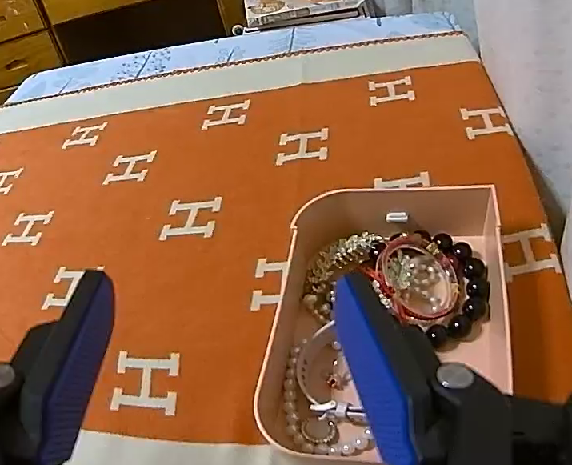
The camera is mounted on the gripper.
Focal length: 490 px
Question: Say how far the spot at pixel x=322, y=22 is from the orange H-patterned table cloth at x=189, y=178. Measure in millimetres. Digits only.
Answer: 616

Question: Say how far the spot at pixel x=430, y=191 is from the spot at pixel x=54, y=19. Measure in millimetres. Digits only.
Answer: 1251

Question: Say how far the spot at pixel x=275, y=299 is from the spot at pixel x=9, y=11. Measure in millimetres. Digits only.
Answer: 1289

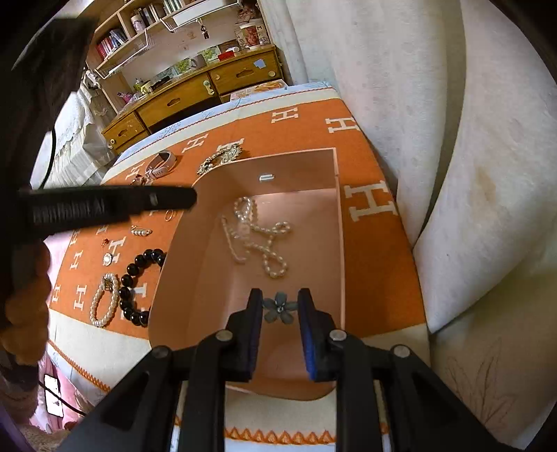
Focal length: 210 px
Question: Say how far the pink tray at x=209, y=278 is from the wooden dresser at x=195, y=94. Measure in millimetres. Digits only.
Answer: 1106

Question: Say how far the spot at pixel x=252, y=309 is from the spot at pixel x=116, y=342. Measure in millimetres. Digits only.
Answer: 205

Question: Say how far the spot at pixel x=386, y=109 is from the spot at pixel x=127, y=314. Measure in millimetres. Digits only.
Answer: 367

